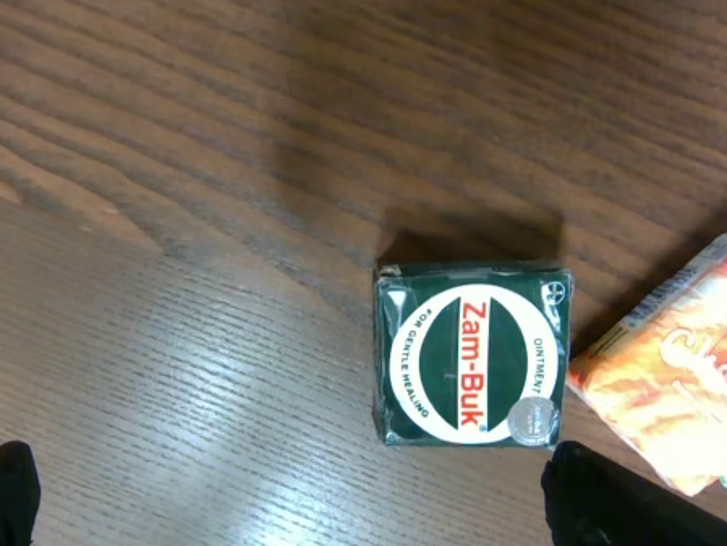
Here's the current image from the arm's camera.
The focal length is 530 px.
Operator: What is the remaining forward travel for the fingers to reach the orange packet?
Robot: That'd be 6.7 centimeters.
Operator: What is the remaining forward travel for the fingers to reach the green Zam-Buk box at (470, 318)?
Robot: That'd be 8.0 centimeters.
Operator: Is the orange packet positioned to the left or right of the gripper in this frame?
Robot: Pretty sure it's right.
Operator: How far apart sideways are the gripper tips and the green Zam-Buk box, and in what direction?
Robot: 6.1 centimeters right.
